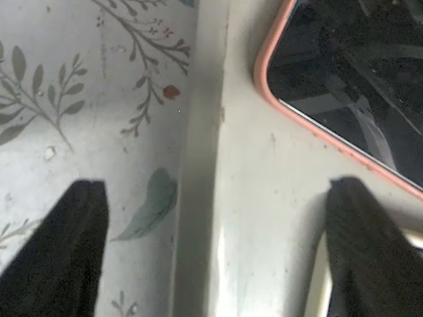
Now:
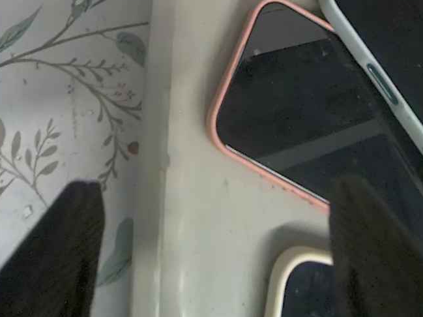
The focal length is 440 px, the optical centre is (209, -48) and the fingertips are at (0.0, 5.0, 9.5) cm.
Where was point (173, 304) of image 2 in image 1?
[211, 266]
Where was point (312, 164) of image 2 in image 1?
[371, 127]
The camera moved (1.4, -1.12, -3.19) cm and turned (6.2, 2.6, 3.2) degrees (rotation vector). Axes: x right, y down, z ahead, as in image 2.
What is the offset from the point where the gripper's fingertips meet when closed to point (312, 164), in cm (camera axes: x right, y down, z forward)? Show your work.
In image 1: (371, 127)
Lens distortion: small
With the camera's turn undone = (371, 127) rotated by (-6.2, -2.6, -3.2) degrees = (367, 172)
Disparity in x = 367 - 312 = 55 px
Pixels from centre = 367 - 209 = 158 px
Depth = (focal length * move right - pixels from centre * move ahead) / disparity = (440 * 1.4 - 158 * (-3.19)) / 55 = (616 - (-504.02)) / 55 = 1120.02 / 55 = 20.4 cm
Right of the camera: about 4.8 cm
Down from the camera: about 9.2 cm
From the fingertips = (right, down, depth) - fingertips = (4.8, 9.2, 20.4) - (0.0, 5.0, 9.5) = (4.8, 4.2, 10.9) cm
Between the fingers? no
